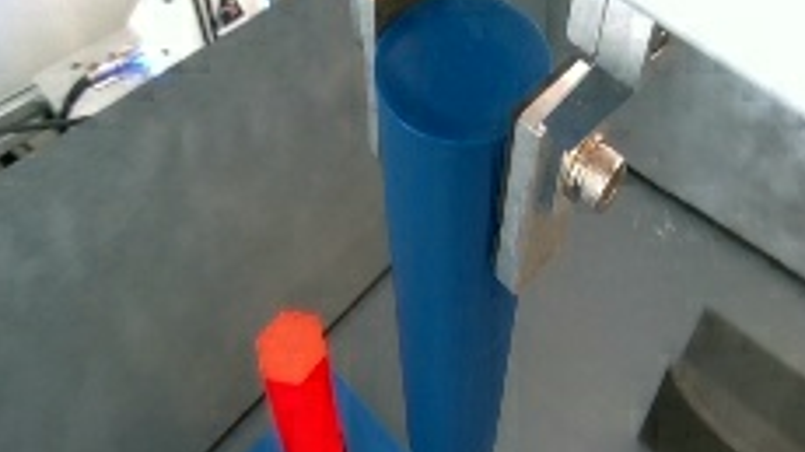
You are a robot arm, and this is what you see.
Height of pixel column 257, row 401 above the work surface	0.0 cm
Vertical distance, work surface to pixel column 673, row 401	5.3 cm
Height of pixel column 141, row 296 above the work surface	8.4 cm
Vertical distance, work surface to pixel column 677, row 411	4.7 cm
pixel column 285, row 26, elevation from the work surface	14.9 cm
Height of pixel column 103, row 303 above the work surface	9.2 cm
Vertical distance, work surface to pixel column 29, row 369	9.0 cm
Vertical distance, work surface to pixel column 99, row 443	4.6 cm
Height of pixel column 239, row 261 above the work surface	6.6 cm
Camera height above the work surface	39.6 cm
